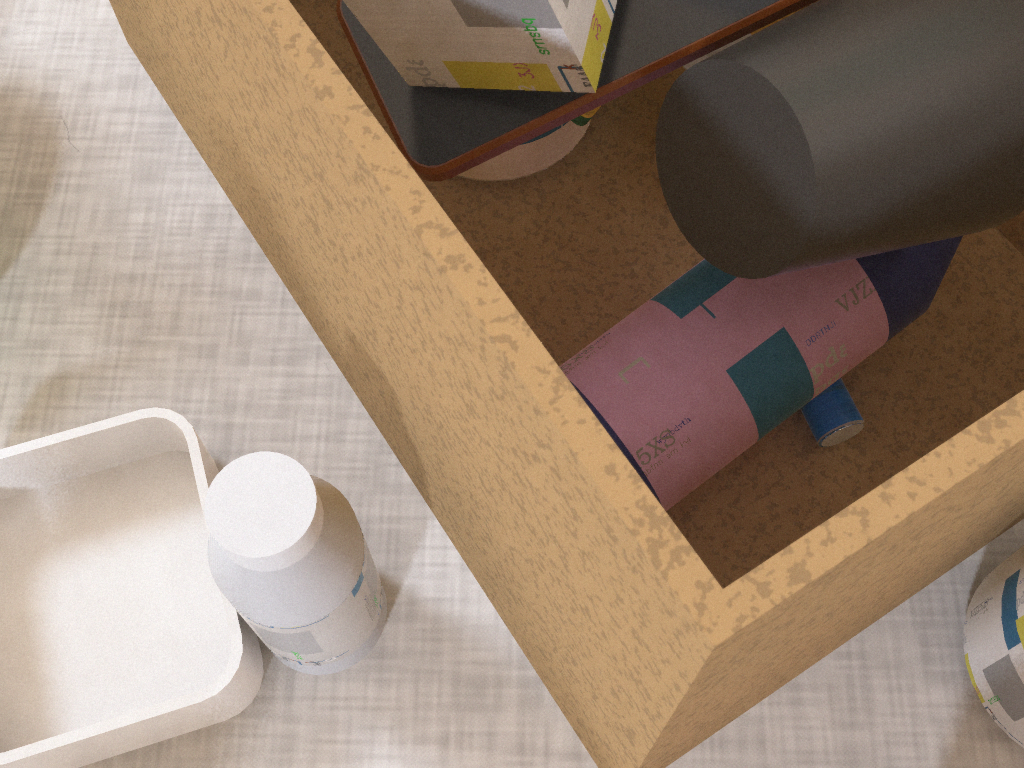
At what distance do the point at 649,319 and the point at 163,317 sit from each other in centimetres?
19.9

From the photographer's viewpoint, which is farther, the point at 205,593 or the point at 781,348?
the point at 205,593

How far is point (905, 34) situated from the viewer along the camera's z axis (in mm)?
312

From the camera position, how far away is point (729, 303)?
0.390m

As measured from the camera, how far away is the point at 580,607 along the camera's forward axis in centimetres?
28.3

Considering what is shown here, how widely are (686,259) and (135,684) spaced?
0.259 metres

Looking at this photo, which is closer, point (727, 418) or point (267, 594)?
point (267, 594)

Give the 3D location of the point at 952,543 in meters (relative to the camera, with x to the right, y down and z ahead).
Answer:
(0.119, 0.043, 0.326)

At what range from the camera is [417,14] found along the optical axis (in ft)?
1.013

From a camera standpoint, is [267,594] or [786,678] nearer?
[267,594]

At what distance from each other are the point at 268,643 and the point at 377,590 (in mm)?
38

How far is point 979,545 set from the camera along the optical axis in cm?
41.1

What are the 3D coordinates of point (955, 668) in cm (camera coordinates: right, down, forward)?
(15.2, 9.8, 41.5)

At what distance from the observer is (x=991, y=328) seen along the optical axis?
0.467 meters

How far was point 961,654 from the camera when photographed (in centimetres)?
41.7

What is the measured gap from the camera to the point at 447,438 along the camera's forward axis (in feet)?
1.070

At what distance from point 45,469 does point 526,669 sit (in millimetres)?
185
